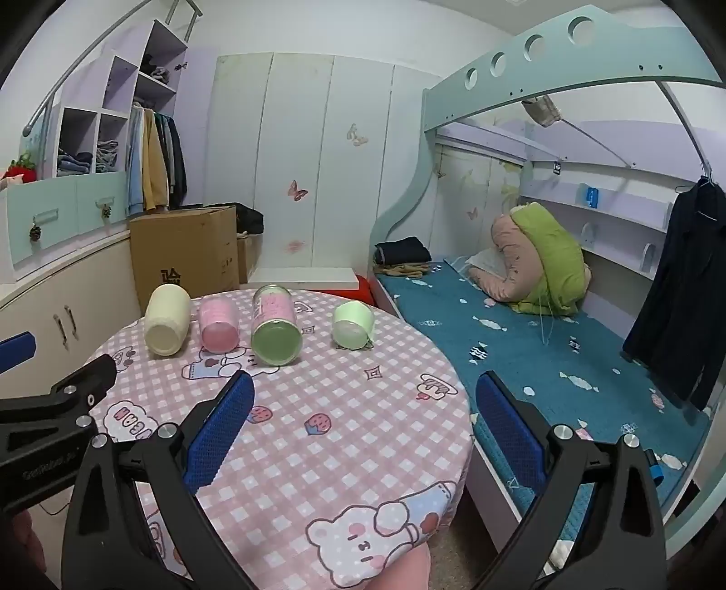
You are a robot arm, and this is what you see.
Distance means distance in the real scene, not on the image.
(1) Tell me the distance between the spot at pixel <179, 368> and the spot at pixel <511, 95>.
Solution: approximately 4.0 feet
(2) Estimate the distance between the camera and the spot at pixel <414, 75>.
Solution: approximately 4.7 feet
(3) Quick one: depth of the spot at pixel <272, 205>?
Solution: approximately 5.4 feet
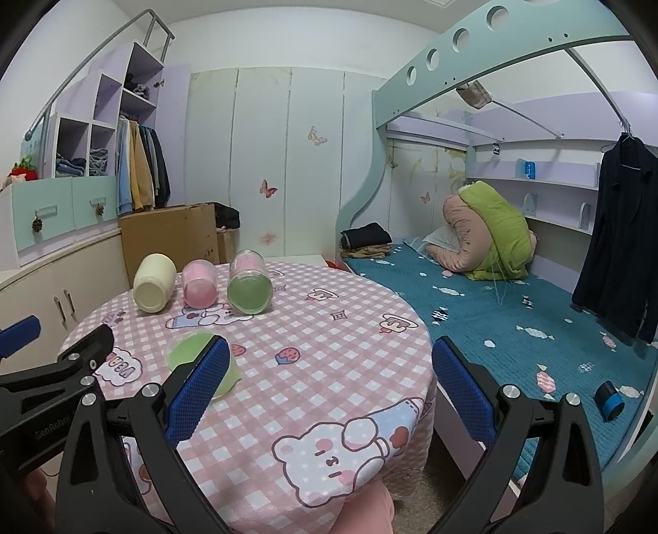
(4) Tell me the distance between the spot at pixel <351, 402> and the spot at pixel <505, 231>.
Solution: approximately 4.7 feet
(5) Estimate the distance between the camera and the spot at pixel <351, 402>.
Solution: approximately 0.7 feet
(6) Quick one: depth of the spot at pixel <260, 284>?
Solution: approximately 1.2 feet
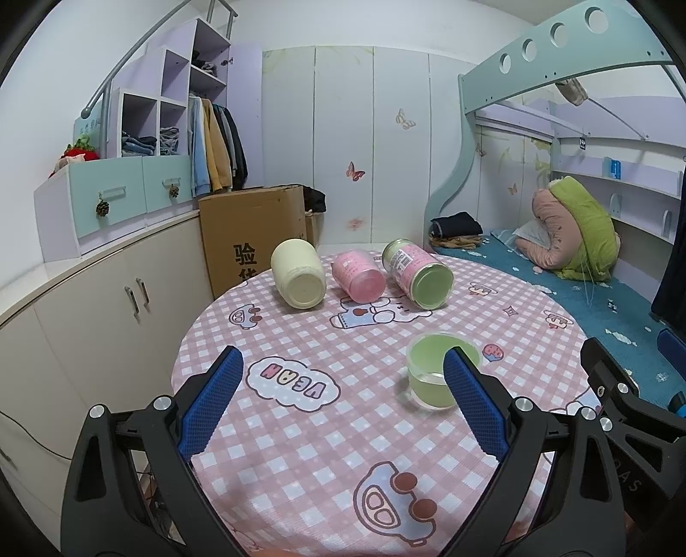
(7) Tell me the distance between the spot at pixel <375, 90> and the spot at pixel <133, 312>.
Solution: approximately 6.0 feet
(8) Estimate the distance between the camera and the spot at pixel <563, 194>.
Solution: approximately 3.6 feet
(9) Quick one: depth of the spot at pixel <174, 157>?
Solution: approximately 3.1 feet
